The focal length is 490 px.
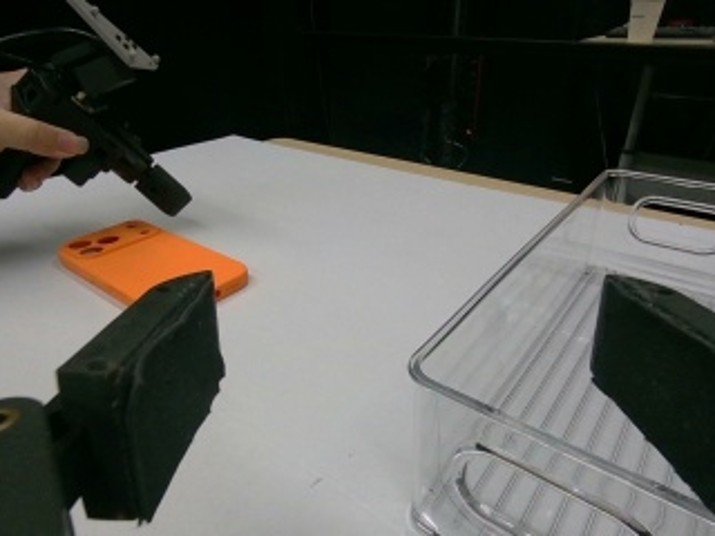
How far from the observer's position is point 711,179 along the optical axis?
146.2 centimetres

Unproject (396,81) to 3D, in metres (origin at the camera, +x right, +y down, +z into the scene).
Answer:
(0.139, -0.660, 1.708)

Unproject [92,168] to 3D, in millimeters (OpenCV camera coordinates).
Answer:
(-198, -74, 363)

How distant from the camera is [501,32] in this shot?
72.27 inches

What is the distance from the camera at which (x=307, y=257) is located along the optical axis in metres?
0.380

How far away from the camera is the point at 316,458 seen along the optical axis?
21.0 centimetres

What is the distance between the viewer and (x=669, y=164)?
151.2cm

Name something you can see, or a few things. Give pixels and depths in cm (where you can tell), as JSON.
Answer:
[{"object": "clear plastic tray", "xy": [541, 358]}, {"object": "case", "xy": [153, 257], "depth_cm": 35.9}]

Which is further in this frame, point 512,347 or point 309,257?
point 309,257

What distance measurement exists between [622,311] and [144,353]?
3.22 inches

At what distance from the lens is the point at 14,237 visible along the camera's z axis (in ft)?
1.386

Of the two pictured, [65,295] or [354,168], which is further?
[354,168]

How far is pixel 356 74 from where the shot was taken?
1694 mm

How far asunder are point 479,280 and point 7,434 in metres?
0.313

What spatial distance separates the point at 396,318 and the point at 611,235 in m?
0.169

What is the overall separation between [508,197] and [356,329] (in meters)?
0.266

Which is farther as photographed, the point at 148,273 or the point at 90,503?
the point at 148,273

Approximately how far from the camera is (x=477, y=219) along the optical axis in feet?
1.438
